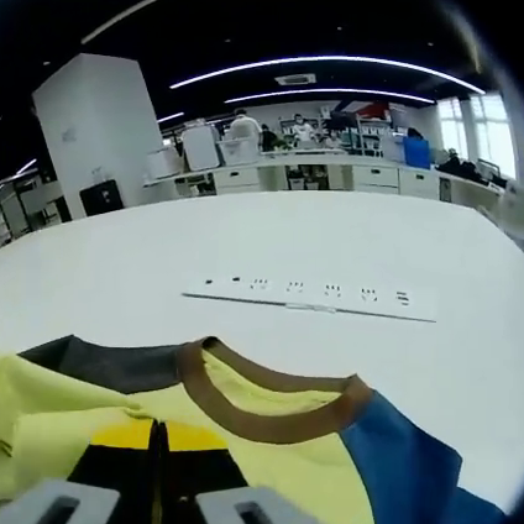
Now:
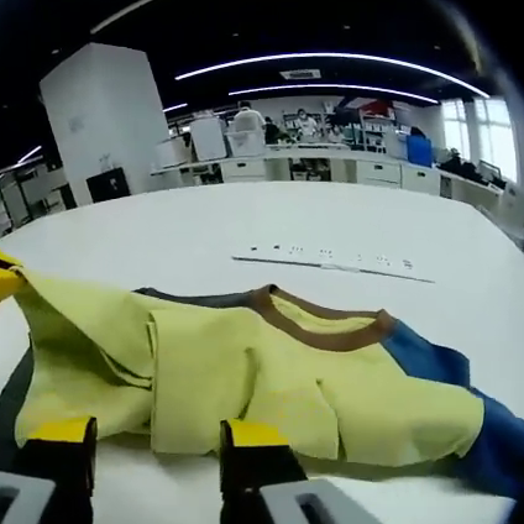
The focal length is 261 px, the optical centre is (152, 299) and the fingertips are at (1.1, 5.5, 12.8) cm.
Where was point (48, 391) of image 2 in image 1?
out of view
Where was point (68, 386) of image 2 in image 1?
out of view
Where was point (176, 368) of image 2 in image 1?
[36, 468]
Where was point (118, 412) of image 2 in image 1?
[5, 480]
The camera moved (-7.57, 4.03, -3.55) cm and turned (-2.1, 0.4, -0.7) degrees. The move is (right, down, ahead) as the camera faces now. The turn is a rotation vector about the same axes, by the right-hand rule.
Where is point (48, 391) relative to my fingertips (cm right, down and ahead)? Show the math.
Match in image 1: out of view, so can't triangulate
Estimated depth ≈ 16.8 cm
Right of the camera ≈ -7.4 cm
Down from the camera ≈ 6.6 cm
Offset = (right, down, depth) − fingertips = (-7.4, 6.6, 16.8) − (1.1, 5.5, 12.8) = (-8.5, 1.1, 4.0) cm
Between the fingers? no
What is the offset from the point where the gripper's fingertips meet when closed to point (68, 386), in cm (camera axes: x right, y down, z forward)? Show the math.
Match in image 1: out of view, so can't triangulate
Estimated depth ≈ 16.8 cm
Right of the camera ≈ -5.8 cm
Down from the camera ≈ 6.1 cm
Offset = (right, down, depth) − fingertips = (-5.8, 6.1, 16.8) − (1.1, 5.5, 12.8) = (-6.9, 0.6, 4.0) cm
Between the fingers? no
